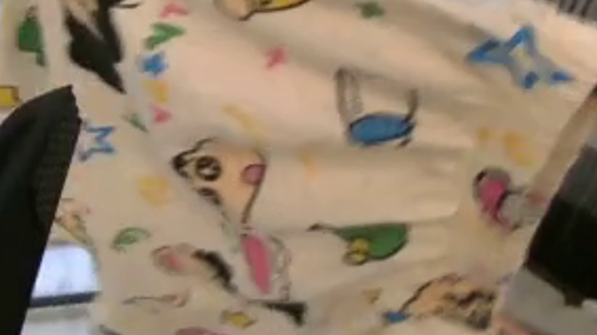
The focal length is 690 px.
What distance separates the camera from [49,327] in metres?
1.18

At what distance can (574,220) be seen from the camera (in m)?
1.20

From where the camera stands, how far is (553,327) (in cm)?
86.7

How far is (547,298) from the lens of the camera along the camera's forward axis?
2.661 feet
